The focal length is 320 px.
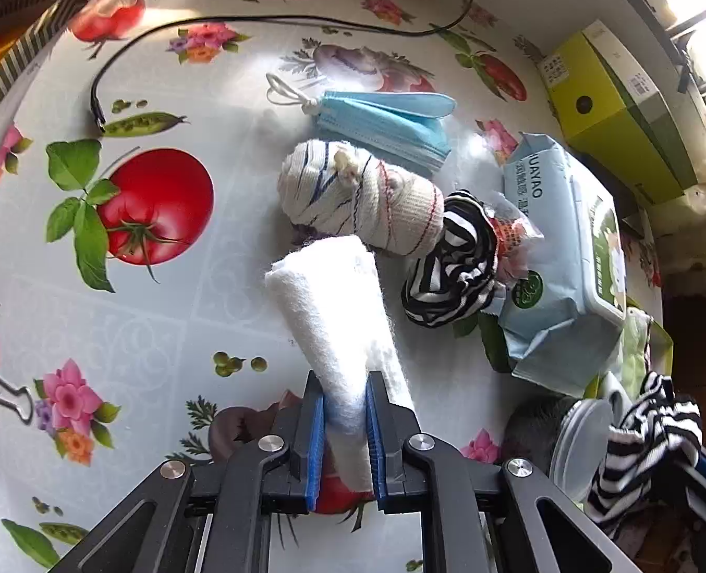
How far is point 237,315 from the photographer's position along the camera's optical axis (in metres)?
0.148

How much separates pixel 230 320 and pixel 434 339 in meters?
0.113

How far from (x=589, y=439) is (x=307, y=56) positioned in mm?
320

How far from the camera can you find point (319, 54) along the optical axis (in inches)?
7.48

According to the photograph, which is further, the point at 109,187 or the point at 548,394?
the point at 548,394

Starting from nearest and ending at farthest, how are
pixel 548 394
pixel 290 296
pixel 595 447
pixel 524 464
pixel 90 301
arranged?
pixel 524 464
pixel 290 296
pixel 90 301
pixel 595 447
pixel 548 394

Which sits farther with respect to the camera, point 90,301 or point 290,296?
point 90,301

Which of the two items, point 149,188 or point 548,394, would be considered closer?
point 149,188

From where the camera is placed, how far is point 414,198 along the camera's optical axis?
0.479ft

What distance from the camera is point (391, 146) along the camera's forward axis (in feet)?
0.572

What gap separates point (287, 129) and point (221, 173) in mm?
48

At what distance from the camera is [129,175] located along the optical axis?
0.450ft

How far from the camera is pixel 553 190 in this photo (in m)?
0.171

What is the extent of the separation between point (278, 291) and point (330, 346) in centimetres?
2.5

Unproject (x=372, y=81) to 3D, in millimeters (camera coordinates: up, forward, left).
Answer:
(151, 200, -16)

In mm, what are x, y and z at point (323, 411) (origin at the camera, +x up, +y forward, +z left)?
(-40, 96, 9)

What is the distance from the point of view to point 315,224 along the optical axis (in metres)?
0.147

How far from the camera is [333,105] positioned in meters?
0.155

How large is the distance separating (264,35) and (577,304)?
0.276 m

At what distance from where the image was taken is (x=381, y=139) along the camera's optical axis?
0.561 feet

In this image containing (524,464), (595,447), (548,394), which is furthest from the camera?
(548,394)

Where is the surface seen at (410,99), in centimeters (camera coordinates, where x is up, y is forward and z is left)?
(11.1, 16.5, -3.5)

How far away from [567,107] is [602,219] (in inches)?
8.78
